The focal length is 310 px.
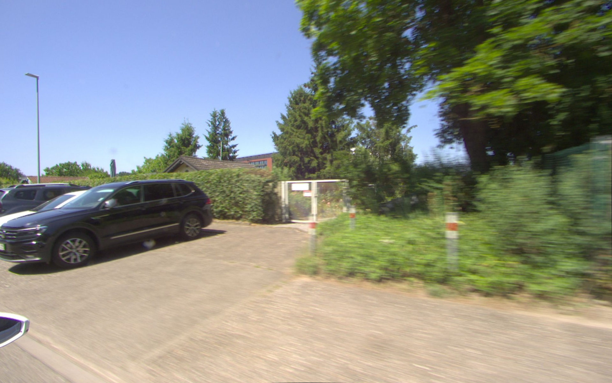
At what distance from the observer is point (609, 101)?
19.9 ft

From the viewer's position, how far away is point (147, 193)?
298 inches

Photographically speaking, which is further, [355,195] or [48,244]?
[355,195]

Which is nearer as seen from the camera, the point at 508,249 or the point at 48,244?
the point at 508,249

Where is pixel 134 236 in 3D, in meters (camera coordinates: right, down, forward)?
(-3.93, 0.85, 7.17)

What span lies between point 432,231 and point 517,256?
1.16m

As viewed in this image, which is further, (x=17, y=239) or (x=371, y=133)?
(x=371, y=133)

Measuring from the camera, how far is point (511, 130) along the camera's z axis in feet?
28.4

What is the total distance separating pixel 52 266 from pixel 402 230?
6837 millimetres

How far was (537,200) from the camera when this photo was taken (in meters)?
4.29

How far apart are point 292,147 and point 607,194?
22.6 meters

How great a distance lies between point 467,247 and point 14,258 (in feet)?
25.6

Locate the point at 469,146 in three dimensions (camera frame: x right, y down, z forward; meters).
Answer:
(4.12, -1.23, 7.88)

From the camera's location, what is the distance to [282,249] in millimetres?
6745

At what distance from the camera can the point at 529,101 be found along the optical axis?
185 inches

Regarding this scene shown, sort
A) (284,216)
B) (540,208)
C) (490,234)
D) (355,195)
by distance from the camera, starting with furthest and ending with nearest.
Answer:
(284,216), (355,195), (490,234), (540,208)

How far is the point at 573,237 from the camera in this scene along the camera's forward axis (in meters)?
4.55

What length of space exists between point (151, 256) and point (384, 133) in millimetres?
23718

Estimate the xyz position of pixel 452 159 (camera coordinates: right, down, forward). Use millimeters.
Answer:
(3498, -881, 7482)

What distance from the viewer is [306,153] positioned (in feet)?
82.7

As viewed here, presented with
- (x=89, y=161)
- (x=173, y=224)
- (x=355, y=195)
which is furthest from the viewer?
(x=89, y=161)

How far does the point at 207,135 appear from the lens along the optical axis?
49.9 meters

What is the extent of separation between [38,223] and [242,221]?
241 inches
